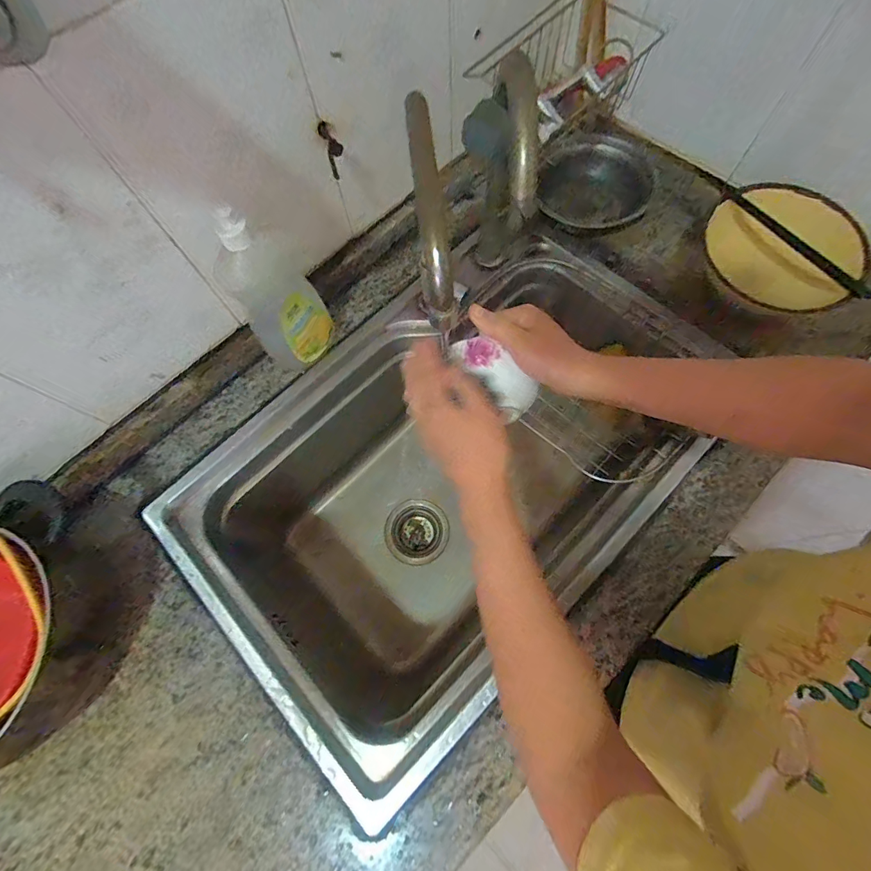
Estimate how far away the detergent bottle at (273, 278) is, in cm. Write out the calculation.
Edge pixels: (216, 208), (317, 361)
Actual size ≈ 21.5 cm
Size in the image = √((317 − 216)² + (361 − 208)²) = 183 px
Focal length ≈ 420 px
Depth = focal length × actual size / size in the image = 420 × 21.5 / 183 = 49.3 cm
